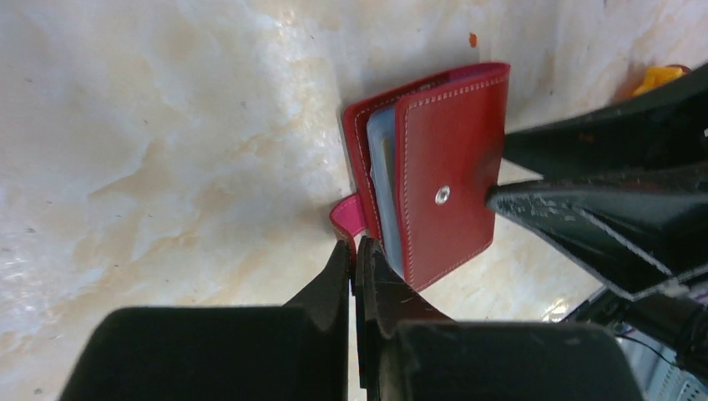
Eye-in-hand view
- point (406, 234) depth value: 6.6in
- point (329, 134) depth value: 6.0in
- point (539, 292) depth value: 12.8in
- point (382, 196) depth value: 6.5in
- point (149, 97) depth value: 4.5in
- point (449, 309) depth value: 10.1in
